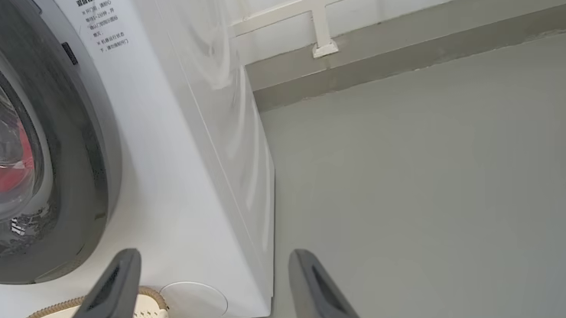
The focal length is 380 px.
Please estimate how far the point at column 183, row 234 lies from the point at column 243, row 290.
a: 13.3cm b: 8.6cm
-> a
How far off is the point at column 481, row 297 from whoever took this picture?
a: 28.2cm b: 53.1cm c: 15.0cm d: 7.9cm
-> b
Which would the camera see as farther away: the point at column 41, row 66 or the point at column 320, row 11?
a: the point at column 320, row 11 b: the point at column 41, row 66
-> a
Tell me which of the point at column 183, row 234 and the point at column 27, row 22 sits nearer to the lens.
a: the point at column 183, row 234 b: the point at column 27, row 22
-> b
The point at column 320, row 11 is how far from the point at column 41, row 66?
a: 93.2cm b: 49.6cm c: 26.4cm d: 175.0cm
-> a
